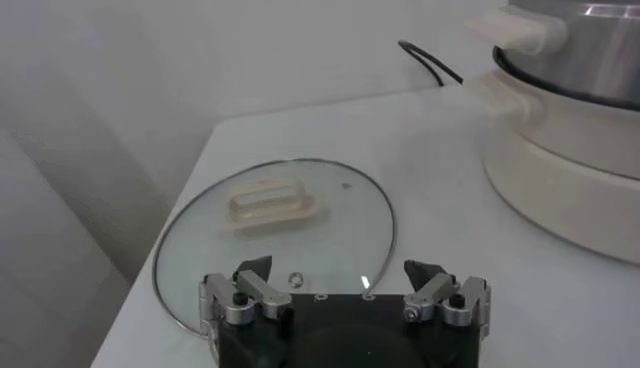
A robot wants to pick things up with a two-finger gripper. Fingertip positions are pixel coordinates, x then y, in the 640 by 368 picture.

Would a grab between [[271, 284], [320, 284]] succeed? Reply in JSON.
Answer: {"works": true}

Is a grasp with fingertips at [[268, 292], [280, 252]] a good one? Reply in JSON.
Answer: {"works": false, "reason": "misses"}

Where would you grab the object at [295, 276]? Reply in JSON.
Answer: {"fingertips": [[295, 298], [296, 271]]}

